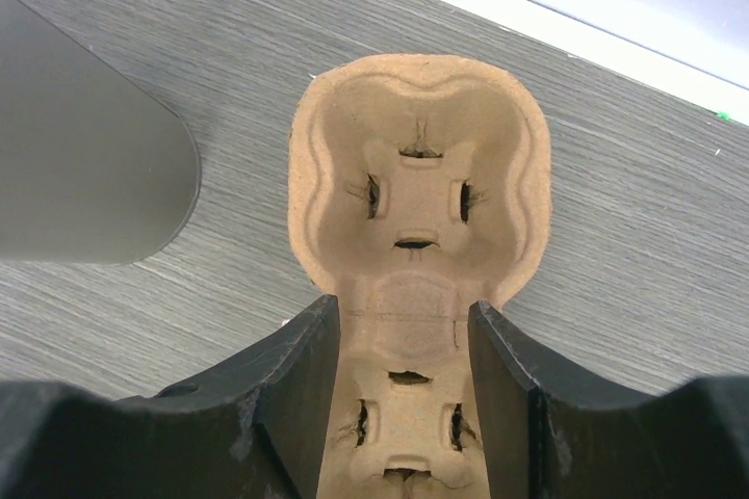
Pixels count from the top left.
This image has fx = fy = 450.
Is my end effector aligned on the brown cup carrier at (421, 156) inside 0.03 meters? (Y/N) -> Y
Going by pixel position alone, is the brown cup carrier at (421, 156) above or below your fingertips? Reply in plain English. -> In the image, the brown cup carrier at (421, 156) is above the fingertips.
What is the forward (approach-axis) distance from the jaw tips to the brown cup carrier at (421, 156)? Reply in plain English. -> 0.101 meters ahead.
